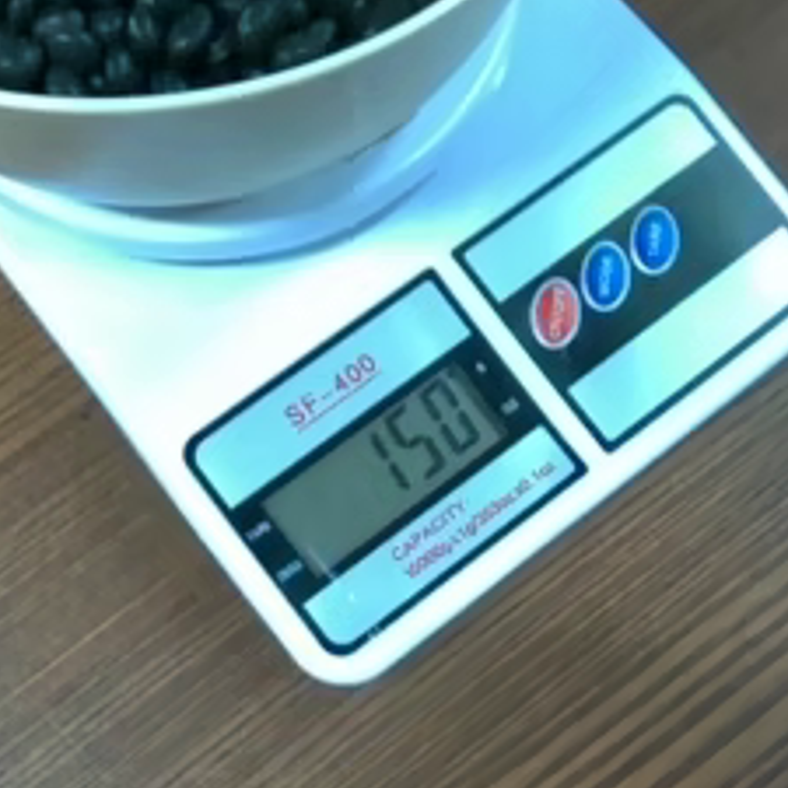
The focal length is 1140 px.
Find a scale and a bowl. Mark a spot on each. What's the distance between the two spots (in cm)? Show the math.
Scale: at (285, 327), depth ~ 24.2 cm
Bowl: at (145, 134), depth ~ 17.4 cm
Offset across the image ~ 2.5 cm
Depth offset = 24.2 - 17.4 = 6.8 cm
Straight-line distance = sqrt(offset across the image**2 + depth offset**2) = sqrt(2.5**2 + 6.8**2) = 7.2 cm
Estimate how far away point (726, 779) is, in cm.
24.6
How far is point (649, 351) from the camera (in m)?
0.25
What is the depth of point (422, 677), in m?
0.25
